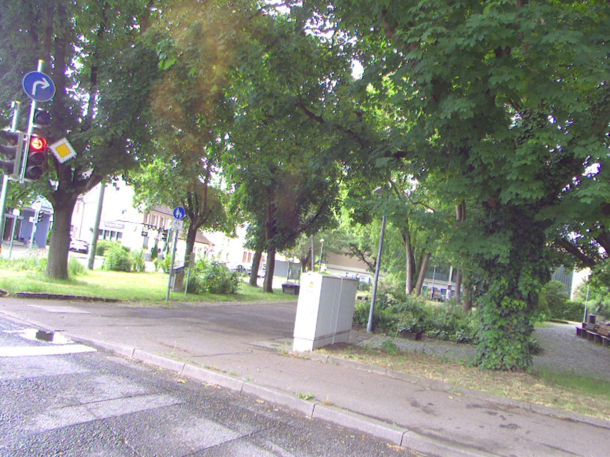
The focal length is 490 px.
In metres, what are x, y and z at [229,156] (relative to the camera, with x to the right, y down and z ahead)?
(-4.15, -3.84, 28.05)

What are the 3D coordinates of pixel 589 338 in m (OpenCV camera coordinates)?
(13.83, 5.13, 22.46)

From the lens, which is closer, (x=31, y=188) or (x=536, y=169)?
(x=536, y=169)

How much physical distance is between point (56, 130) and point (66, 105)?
1015 mm

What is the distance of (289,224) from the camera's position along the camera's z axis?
2644cm

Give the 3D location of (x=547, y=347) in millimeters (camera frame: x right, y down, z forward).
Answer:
(8356, 3958, 16014)

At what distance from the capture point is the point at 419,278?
4106 centimetres

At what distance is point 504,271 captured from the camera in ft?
27.1

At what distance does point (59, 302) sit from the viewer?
469 inches

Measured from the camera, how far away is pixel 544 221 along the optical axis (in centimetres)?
688

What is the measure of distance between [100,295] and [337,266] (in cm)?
5998

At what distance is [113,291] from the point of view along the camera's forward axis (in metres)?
15.8

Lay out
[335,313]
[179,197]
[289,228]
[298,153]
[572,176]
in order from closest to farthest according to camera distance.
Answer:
[572,176], [335,313], [298,153], [289,228], [179,197]

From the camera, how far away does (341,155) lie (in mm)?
10021

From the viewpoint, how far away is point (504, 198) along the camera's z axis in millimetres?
6578

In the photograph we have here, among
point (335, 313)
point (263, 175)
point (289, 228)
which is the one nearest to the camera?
point (335, 313)

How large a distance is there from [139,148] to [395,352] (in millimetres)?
9710

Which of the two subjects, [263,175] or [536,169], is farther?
[263,175]

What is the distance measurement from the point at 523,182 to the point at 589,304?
5429 centimetres

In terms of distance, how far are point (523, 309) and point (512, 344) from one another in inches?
24.5

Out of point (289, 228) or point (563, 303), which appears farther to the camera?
point (563, 303)

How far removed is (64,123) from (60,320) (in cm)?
819

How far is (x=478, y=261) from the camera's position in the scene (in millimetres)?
8414
